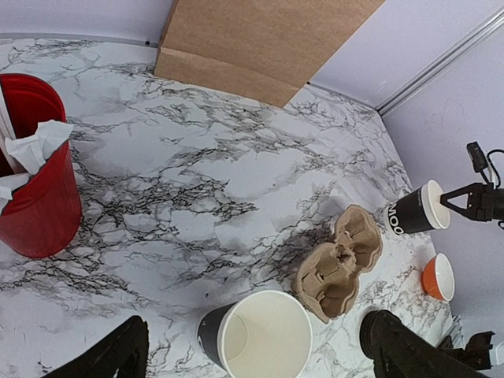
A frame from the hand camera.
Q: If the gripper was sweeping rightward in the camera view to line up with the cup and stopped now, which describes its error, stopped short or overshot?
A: stopped short
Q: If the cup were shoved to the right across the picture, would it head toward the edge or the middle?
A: the edge
